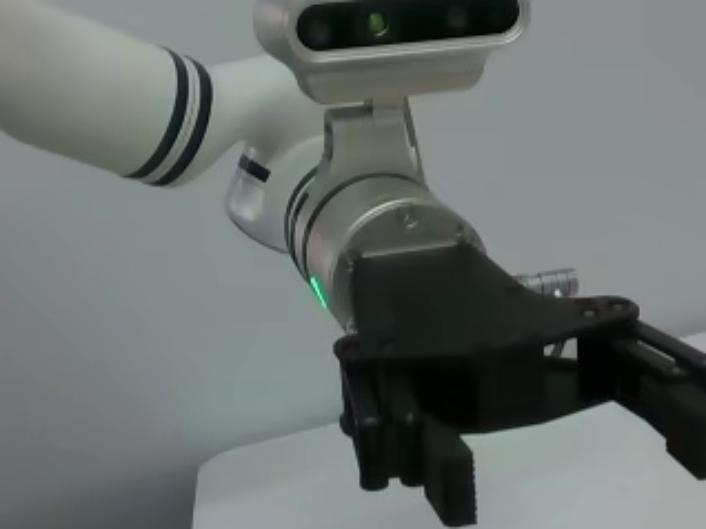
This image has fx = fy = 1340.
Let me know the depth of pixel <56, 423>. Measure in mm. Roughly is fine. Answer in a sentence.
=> The z-distance from the camera to pixel <56, 423> is 898 mm.
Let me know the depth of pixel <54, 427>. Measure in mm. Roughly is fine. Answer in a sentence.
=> The z-distance from the camera to pixel <54, 427> is 898 mm.
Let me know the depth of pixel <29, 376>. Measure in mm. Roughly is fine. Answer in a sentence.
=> The z-distance from the camera to pixel <29, 376> is 889 mm.
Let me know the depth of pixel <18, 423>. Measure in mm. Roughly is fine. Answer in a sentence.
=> The z-distance from the camera to pixel <18, 423> is 895 mm.
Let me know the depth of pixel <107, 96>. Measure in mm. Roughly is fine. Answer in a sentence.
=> The z-distance from the camera to pixel <107, 96> is 547 mm.
